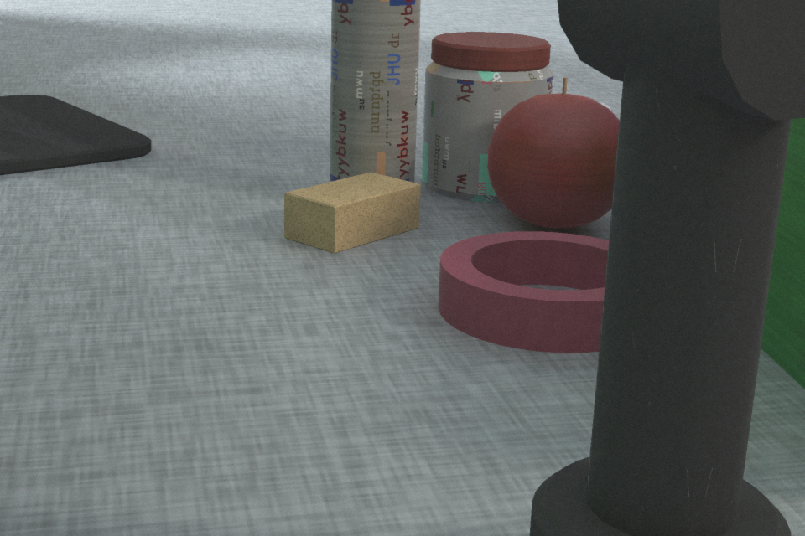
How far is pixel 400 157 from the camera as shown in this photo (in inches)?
28.57

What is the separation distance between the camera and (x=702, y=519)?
312 mm

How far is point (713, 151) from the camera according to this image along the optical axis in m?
0.28

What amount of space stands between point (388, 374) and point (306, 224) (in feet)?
0.59

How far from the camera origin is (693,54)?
26.5 cm

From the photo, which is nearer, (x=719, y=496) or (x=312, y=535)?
(x=719, y=496)

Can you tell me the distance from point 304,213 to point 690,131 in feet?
1.30

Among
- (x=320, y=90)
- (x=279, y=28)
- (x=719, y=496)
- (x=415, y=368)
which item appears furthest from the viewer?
(x=279, y=28)

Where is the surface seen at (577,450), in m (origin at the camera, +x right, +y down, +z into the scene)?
(0.064, 0.067, 0.438)

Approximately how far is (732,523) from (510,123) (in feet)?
1.30

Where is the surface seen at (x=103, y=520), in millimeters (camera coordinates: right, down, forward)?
(-95, 80, 382)

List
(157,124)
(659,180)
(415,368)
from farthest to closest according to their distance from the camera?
(157,124), (415,368), (659,180)

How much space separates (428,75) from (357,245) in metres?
0.15

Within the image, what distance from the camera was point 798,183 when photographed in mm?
501

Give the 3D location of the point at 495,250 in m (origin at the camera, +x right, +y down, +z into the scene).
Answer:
(0.046, -0.009, 0.598)

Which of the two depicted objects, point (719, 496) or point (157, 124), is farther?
point (157, 124)

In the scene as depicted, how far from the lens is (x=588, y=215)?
2.251 feet

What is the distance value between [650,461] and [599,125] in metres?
0.39

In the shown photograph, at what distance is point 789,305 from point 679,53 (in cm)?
27.0

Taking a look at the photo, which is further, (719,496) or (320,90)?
(320,90)

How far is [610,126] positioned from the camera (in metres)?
0.68

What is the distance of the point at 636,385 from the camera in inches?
11.99

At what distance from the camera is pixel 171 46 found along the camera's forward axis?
1355mm
